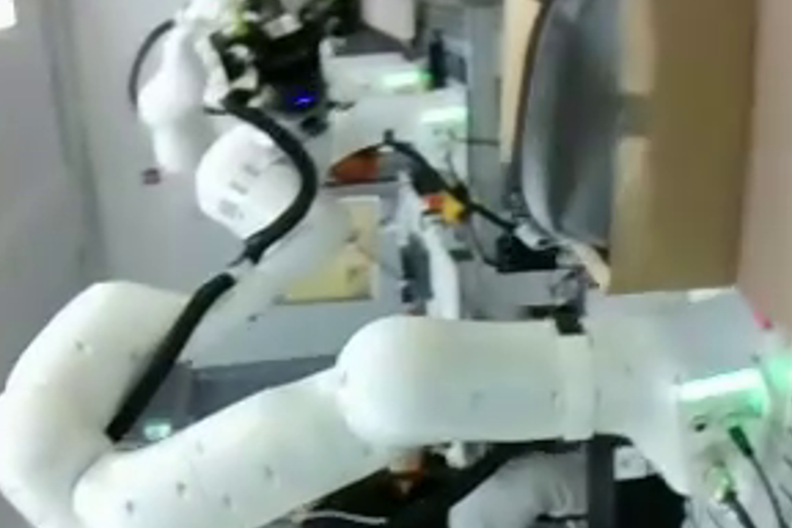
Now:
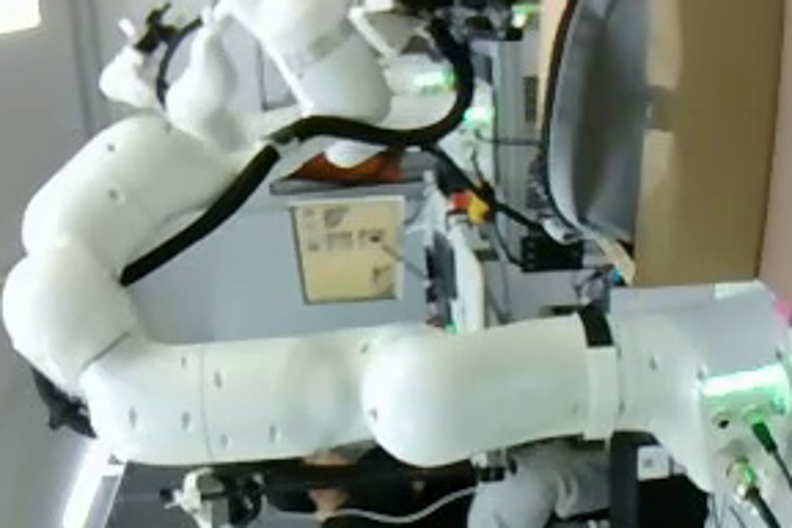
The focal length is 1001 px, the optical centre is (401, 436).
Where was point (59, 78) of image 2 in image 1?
[31, 79]
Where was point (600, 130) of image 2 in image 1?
[574, 135]
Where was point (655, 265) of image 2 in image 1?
[630, 271]
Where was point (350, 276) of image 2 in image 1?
[326, 277]
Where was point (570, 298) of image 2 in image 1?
[546, 299]
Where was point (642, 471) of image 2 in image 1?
[618, 471]
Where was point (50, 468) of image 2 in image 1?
hidden
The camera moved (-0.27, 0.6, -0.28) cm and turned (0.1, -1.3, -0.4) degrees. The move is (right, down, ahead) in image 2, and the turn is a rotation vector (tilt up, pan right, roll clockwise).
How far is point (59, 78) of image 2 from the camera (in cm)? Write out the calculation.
In image 1: (31, 79)
Lens distortion: too large to triangulate
Estimated depth ≈ 454.7 cm
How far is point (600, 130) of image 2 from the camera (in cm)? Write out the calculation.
In image 1: (574, 135)
Lens distortion: too large to triangulate
Estimated depth ≈ 60.7 cm
